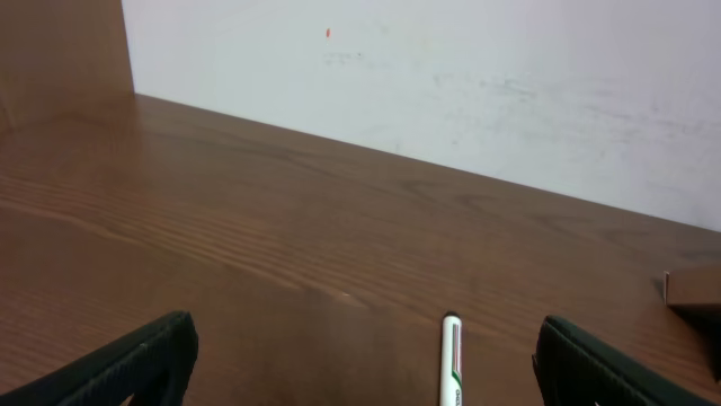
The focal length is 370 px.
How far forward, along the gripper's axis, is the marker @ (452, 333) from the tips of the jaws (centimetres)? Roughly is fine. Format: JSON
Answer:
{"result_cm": 15}
